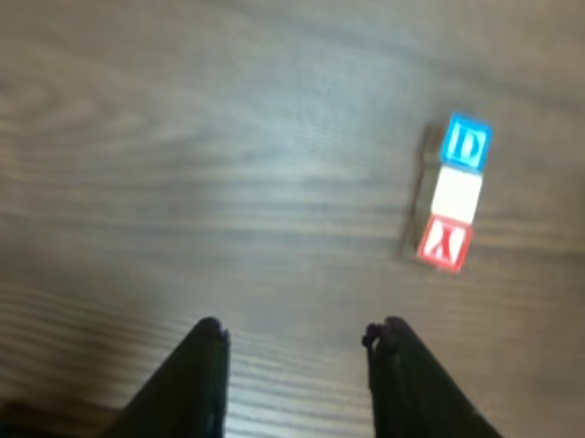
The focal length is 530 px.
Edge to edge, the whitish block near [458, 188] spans 2.8 cm.
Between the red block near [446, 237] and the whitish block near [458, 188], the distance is 3.2 cm.
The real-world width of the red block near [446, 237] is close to 2.9 cm.
